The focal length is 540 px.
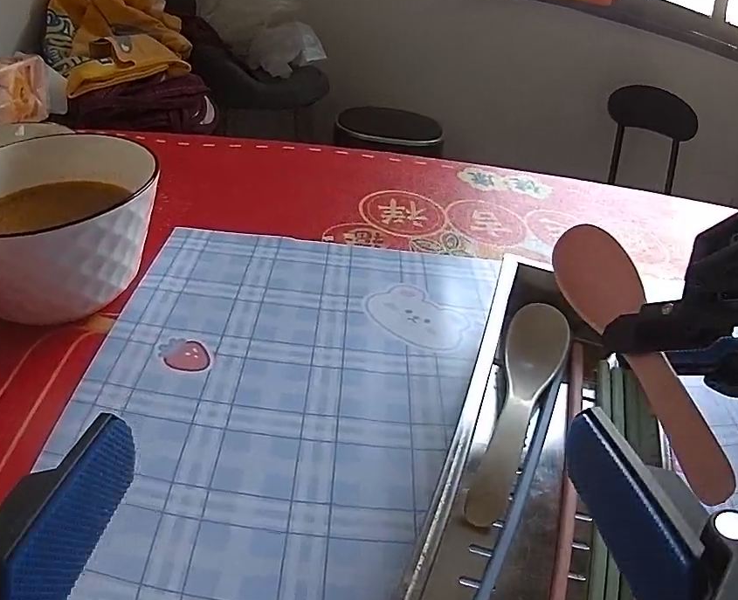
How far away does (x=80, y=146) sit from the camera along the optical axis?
32.4 centimetres

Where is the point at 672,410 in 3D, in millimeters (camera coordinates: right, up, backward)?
(113, -43, -176)

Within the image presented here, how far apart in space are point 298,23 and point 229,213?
27.51 inches

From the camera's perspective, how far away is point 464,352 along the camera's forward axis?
0.303 m

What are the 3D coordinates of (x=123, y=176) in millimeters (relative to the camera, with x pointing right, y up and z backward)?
(-161, 79, -321)

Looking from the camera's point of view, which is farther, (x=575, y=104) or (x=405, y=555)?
(x=575, y=104)

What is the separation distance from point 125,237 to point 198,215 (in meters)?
0.138

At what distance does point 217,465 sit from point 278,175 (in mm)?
320

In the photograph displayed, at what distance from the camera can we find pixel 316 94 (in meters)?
1.011

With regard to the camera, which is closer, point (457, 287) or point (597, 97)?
point (457, 287)

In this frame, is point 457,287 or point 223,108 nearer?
point 457,287

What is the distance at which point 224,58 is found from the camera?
849 millimetres

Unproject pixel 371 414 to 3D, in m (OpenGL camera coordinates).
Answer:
(0.001, -0.055, -0.257)

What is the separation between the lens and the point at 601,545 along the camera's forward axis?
0.200 m

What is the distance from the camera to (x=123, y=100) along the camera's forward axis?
0.614 m

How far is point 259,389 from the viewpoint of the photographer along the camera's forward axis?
0.262m

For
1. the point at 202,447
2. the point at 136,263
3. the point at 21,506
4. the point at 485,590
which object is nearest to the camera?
the point at 21,506

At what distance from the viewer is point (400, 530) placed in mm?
206

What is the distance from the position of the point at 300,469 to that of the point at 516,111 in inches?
46.33

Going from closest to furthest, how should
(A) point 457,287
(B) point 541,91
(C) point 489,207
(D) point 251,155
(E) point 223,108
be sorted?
(A) point 457,287 → (C) point 489,207 → (D) point 251,155 → (E) point 223,108 → (B) point 541,91

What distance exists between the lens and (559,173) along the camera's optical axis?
128.9cm

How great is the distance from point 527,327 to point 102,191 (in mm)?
281

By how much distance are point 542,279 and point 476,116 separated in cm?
100.9
